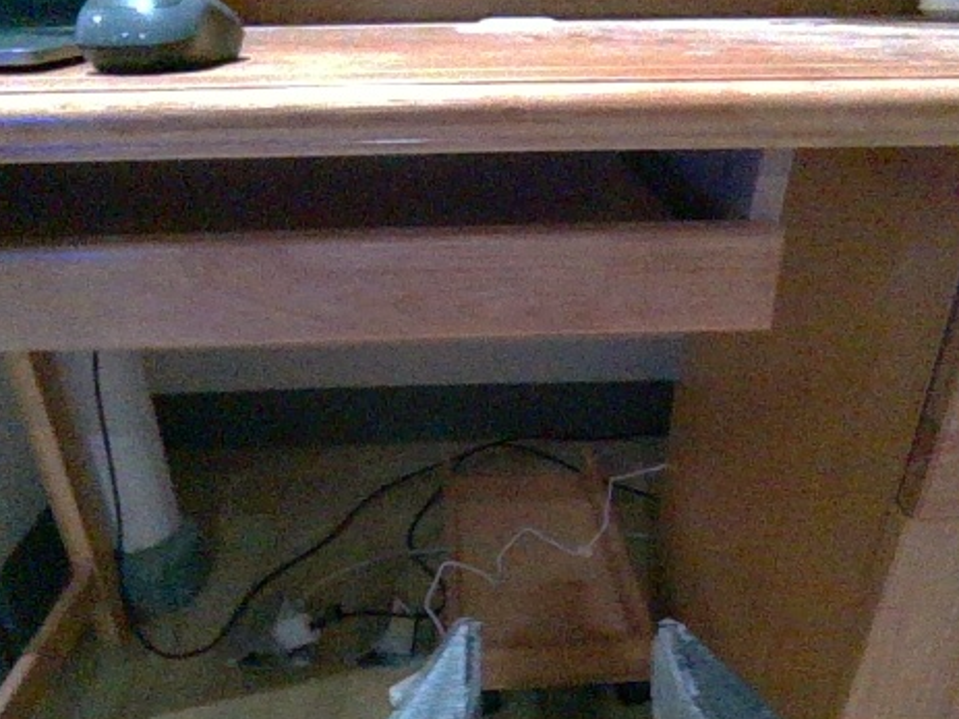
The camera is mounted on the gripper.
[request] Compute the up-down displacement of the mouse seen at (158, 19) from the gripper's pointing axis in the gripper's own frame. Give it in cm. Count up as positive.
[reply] 6.0
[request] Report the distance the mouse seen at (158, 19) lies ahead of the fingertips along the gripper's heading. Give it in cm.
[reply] 35.4
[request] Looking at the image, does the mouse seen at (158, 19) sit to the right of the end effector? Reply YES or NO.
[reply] NO
